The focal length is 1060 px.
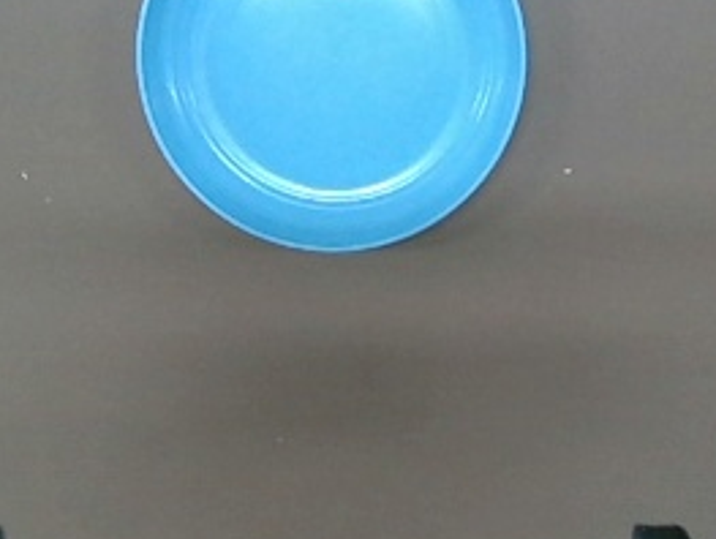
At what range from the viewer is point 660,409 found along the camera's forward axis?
588 mm

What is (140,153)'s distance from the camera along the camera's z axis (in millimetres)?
569

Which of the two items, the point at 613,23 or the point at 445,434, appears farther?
the point at 445,434

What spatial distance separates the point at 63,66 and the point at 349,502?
0.946ft

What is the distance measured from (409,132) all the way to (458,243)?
0.068 metres

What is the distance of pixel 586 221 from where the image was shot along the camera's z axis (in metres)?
0.564

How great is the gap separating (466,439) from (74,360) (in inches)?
8.77

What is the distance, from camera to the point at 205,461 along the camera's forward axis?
61.3 cm

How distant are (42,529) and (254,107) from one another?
0.277 meters

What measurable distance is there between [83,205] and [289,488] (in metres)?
0.196

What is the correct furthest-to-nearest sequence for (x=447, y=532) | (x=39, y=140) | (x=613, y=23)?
(x=447, y=532)
(x=39, y=140)
(x=613, y=23)

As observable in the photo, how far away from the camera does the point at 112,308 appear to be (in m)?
0.593

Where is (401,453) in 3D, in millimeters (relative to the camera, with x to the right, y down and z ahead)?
(25, 101, 604)

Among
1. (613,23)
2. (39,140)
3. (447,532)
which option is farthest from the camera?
(447,532)

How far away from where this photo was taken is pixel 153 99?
21.17 inches

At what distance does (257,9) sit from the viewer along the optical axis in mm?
539

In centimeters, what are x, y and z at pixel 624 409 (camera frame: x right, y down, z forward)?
(14.7, 7.6, 58.9)

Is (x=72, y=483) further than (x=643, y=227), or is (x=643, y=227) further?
(x=72, y=483)

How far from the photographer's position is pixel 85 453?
0.616 meters

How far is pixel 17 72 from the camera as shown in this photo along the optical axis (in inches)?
22.12

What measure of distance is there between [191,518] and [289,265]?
0.160 m

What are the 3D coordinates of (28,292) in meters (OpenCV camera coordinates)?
(-0.182, 0.012, 0.593)
